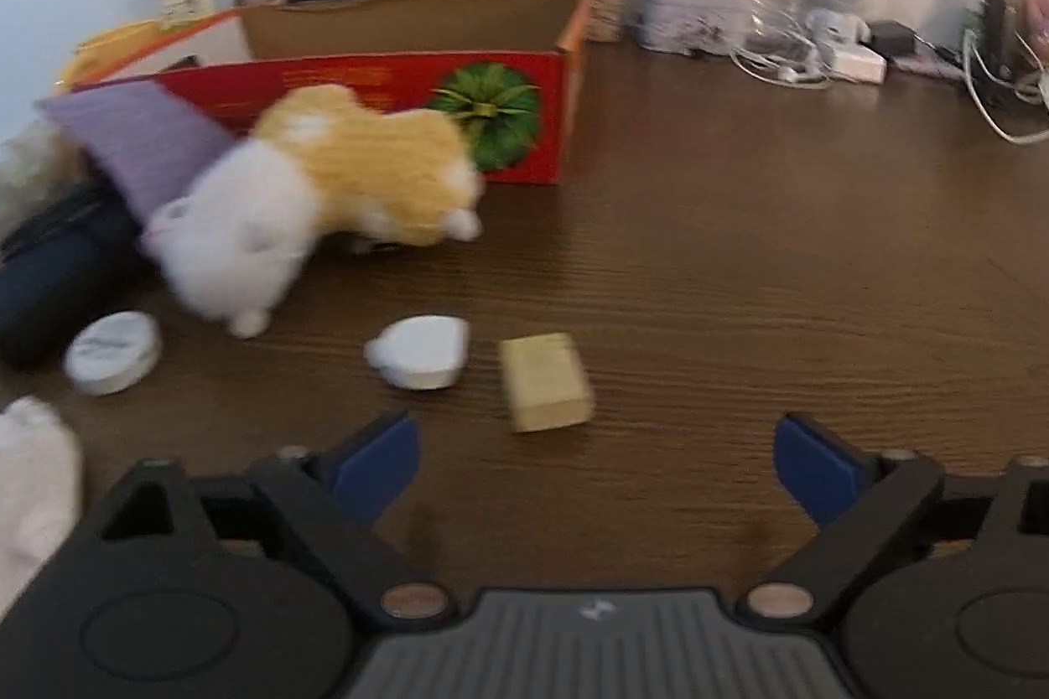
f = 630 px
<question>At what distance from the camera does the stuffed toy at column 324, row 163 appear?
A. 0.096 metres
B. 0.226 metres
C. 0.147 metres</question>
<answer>B</answer>
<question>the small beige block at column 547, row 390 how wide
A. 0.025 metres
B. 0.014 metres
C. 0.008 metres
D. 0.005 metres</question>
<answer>A</answer>
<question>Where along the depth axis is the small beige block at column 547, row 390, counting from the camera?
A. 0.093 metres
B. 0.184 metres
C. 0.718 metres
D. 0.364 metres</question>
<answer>B</answer>
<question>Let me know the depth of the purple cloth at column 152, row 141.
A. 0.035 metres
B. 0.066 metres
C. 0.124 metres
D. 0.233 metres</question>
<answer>D</answer>
